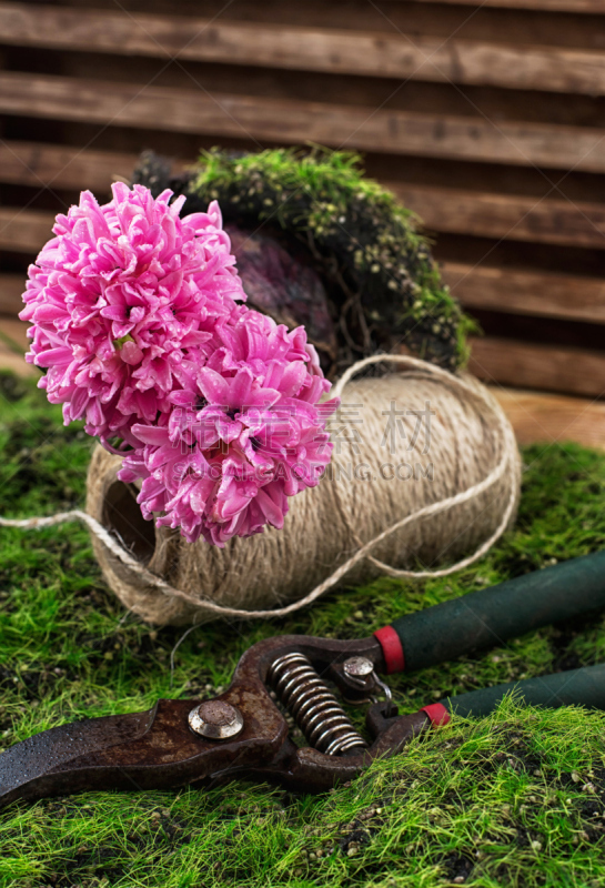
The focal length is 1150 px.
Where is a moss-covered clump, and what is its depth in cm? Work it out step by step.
Location: (334, 241)
Opposite edges: (148, 154), (464, 337)
Apparent span = √((464 - 148)² + (337 - 154)²) = 365 px
True span ≈ 13.8 cm
Distance from the camera = focal length · true span / apparent span = 1150 · 13.8 / 365 = 43.5 cm
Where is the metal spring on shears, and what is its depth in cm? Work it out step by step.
Location: (313, 705)
Opposite edges: (278, 658), (346, 750)
Apparent span = √((346 - 278)² + (750 - 658)²) = 114 px
True span ≈ 3.3 cm
Distance from the camera = focal length · true span / apparent span = 1150 · 3.3 / 114 = 33.3 cm
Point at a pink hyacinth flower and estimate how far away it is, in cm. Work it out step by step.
Location: (127, 305)
Opposite edges: (76, 419), (171, 192)
Apparent span = √((171 - 76)² + (419 - 192)²) = 246 px
True span ≈ 6.7 cm
Distance from the camera = focal length · true span / apparent span = 1150 · 6.7 / 246 = 31.3 cm
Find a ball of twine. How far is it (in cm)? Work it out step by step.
Location: (344, 522)
Opposite edges: (111, 585), (514, 442)
Apparent span = √((514 - 111)² + (585 - 442)²) = 428 px
True span ≈ 15.2 cm
Distance from the camera = focal length · true span / apparent span = 1150 · 15.2 / 428 = 40.8 cm
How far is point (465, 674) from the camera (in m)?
0.377
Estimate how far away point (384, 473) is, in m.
0.410
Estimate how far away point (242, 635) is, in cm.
39.0
